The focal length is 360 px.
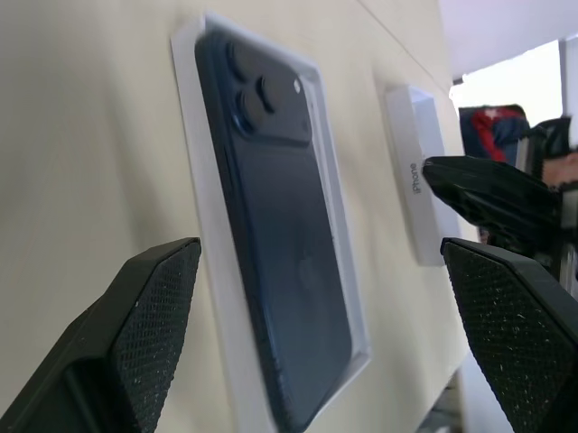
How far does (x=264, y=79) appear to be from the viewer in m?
0.158

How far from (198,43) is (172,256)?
3.88 inches

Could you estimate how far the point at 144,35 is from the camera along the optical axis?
0.138 meters

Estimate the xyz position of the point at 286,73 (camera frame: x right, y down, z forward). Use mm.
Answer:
(-1, -74, 182)

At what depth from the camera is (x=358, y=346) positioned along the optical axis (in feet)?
0.735

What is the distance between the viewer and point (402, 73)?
0.425 m

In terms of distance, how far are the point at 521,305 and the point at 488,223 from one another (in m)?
0.120

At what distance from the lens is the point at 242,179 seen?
0.142 m

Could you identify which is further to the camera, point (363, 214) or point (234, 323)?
point (363, 214)

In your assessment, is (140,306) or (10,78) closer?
(140,306)

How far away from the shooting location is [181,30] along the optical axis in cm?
14.4

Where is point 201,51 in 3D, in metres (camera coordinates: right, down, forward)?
(-0.034, -0.066, 0.139)

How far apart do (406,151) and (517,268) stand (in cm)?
30.5

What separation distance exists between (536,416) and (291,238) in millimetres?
114

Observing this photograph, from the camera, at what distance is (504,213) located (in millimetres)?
166

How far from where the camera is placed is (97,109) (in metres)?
0.117

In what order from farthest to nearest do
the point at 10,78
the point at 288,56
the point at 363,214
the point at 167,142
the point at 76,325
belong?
the point at 363,214 > the point at 288,56 > the point at 167,142 > the point at 10,78 > the point at 76,325

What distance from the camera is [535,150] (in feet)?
0.687

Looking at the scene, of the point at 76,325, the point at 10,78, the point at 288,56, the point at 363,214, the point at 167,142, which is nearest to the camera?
the point at 76,325

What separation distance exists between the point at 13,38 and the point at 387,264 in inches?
10.98

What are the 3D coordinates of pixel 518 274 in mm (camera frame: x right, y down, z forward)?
(46, 11, 71)

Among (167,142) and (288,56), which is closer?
(167,142)

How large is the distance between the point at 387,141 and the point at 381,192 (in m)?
0.065
